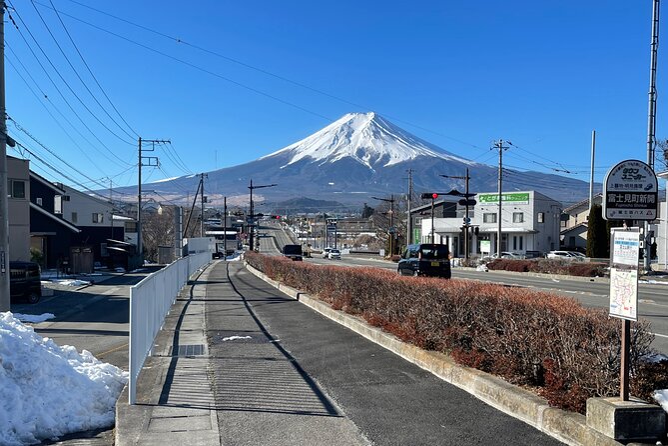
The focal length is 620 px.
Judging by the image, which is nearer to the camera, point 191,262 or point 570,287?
point 570,287

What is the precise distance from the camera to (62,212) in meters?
67.3

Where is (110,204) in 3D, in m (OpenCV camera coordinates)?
(-27.41, -2.26, 75.56)

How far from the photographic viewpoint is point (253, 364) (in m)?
9.59

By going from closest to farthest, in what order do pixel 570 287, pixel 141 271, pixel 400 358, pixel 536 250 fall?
pixel 400 358 < pixel 570 287 < pixel 141 271 < pixel 536 250

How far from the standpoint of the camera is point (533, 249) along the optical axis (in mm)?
75125

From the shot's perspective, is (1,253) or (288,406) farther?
(1,253)

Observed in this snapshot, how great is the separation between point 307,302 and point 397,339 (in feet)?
27.7

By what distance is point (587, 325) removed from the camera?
6.29 m

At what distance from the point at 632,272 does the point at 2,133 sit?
57.7ft

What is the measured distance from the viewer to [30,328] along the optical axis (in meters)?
8.01

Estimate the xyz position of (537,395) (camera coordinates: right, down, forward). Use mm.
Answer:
(2105, 1780, 6371)

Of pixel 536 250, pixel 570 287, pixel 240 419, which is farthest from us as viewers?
pixel 536 250

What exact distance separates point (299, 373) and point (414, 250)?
2023 centimetres

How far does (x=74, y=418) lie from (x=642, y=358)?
6.00 m

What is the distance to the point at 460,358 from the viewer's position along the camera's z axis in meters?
8.02

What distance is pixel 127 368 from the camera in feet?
34.7

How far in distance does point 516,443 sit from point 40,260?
50.2 meters

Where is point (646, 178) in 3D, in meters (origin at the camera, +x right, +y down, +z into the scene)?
(2.87, -0.41, 5.65)

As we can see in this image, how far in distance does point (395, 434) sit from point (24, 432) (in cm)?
375

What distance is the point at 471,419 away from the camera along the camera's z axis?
6.39 metres

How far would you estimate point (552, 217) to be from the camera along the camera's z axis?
253 ft

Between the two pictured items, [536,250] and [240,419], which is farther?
[536,250]
